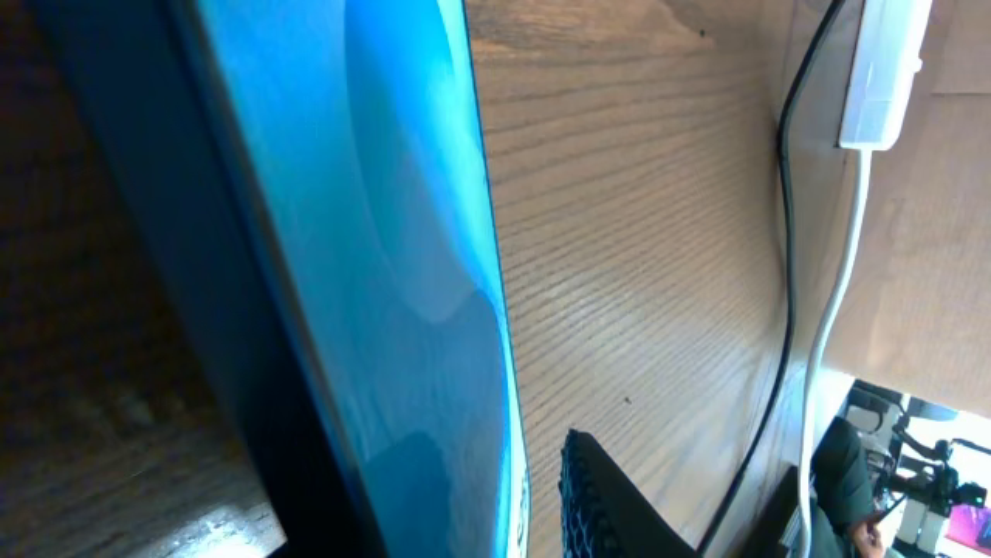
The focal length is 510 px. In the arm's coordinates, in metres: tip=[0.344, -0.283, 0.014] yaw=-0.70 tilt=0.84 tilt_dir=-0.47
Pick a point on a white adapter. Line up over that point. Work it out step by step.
White adapter: at (889, 30)
Going straight down, the gripper lands at: (418, 413)
Offset right in the picture ≈ 0.319 m
Offset up in the picture ≈ 0.117 m
Picture right, in the arm's axes = (cos(yaw), sin(yaw)) = (cos(-0.70), sin(-0.70)) = (0.765, -0.644)
Picture up, in the arm's axes = (-sin(yaw), cos(yaw)) = (0.644, 0.765)
Move = offset right * picture right + offset up * picture up = 0.319 * (0.765, -0.644) + 0.117 * (0.644, 0.765) = (0.319, -0.116) m
Goal = tip + move = (0.344, -0.283) + (0.319, -0.116) = (0.663, -0.399) m
Length of the move = sqrt(0.319^2 + (-0.116)^2) = 0.339 m
Lined up before the move (within 0.02 m)? 0.339 >= 0.02, so no
